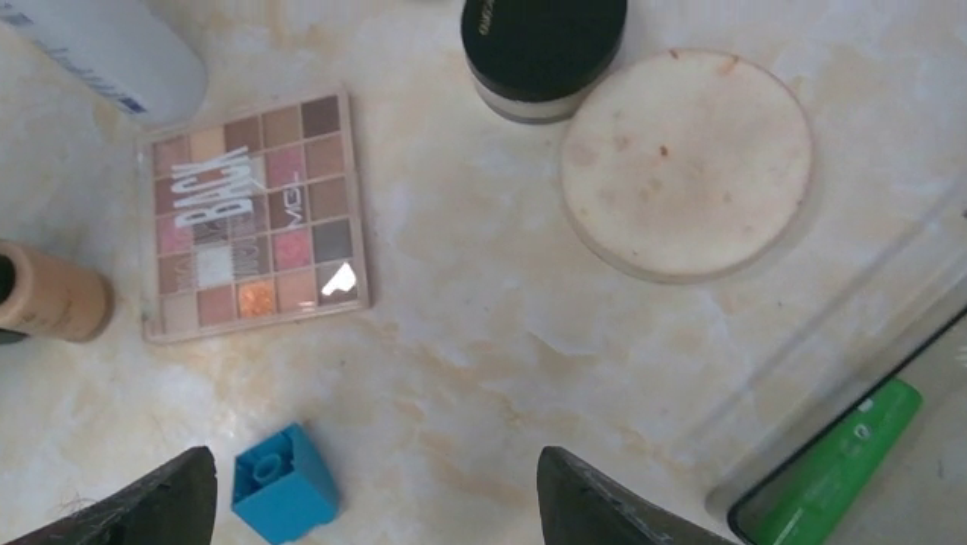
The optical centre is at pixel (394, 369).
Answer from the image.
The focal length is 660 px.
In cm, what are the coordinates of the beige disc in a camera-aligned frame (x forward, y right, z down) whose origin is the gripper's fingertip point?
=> (9.2, 11.2, -10.4)
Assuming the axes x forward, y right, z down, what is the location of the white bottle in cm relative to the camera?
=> (25.8, -11.4, -13.1)
